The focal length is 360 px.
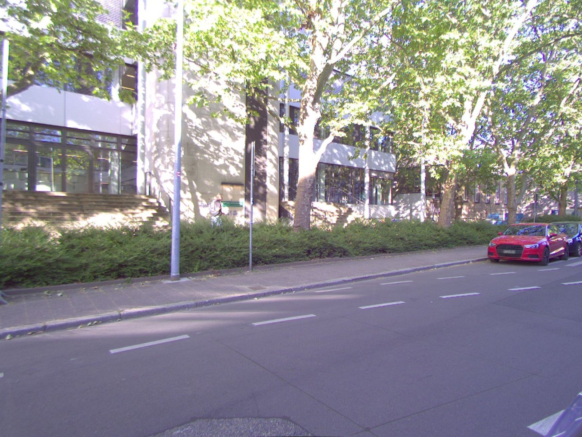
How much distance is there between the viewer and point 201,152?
17.1 m

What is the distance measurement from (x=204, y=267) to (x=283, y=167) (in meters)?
13.4

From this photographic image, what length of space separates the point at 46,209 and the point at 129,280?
25.2ft

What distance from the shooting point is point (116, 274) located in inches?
306

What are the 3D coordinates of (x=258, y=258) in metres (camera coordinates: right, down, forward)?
(-0.88, 1.01, 9.72)

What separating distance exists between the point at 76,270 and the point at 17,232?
2.01 metres

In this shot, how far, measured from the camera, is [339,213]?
21785mm

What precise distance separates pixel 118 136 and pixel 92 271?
18.5 m

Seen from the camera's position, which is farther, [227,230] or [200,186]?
[200,186]

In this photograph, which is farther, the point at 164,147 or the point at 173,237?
the point at 164,147

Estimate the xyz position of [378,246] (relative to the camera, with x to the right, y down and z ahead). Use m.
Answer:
(3.14, 0.97, 12.86)

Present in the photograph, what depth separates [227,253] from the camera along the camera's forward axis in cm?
939

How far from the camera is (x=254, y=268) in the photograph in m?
9.40

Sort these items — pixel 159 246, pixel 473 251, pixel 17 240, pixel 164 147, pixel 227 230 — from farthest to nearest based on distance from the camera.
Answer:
1. pixel 164 147
2. pixel 473 251
3. pixel 227 230
4. pixel 159 246
5. pixel 17 240

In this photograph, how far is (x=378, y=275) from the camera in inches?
378

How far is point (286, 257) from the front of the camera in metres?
10.3

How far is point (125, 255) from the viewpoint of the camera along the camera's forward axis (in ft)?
25.9

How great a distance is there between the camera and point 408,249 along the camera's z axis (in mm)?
13974

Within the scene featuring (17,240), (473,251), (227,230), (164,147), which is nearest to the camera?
(17,240)

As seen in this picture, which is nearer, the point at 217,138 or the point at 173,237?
the point at 173,237

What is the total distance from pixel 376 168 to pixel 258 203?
1709 cm

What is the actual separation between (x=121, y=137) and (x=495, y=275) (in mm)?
22448

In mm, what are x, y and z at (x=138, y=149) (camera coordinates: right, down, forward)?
(-6813, -2987, 16357)
